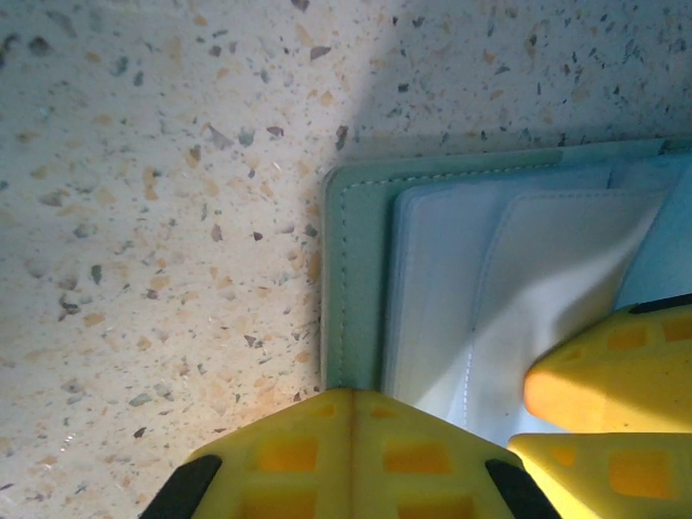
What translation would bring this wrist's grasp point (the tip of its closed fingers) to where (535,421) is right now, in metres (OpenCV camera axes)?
(0.056, 0.015, 0.033)

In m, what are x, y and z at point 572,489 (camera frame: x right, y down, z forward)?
(0.043, 0.044, 0.079)

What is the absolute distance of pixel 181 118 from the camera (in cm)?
6.3

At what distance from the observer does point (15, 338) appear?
6.3 centimetres

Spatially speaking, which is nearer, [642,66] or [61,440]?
[61,440]

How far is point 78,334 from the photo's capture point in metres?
0.066

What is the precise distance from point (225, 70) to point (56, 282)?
0.041 metres

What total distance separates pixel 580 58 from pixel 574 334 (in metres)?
0.074

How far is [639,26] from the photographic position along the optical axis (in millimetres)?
100

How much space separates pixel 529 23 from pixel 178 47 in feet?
0.226

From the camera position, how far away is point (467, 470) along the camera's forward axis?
6.1 cm

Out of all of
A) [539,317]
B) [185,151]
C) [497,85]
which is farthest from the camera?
[539,317]

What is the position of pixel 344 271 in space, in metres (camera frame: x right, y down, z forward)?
(0.000, 0.003, 0.082)

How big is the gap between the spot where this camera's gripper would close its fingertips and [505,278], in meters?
0.047

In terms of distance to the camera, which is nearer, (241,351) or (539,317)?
(241,351)

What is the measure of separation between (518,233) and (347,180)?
4.5cm

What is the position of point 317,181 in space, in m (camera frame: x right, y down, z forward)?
(-0.005, -0.014, 0.076)

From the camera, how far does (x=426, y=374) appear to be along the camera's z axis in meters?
0.097

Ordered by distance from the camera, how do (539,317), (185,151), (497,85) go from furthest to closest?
1. (539,317)
2. (497,85)
3. (185,151)

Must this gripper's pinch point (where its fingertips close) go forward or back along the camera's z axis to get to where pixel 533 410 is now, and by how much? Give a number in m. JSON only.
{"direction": "forward", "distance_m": 0.029}

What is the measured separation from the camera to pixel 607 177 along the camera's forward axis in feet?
0.347

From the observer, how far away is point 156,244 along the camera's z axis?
67 mm

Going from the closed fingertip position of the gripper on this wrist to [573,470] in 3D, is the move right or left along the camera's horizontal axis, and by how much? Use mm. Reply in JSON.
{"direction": "right", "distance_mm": 44}

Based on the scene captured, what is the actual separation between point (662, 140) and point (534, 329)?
64mm

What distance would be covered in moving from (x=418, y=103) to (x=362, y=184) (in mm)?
19

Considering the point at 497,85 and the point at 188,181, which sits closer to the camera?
the point at 188,181

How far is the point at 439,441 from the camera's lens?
69 mm
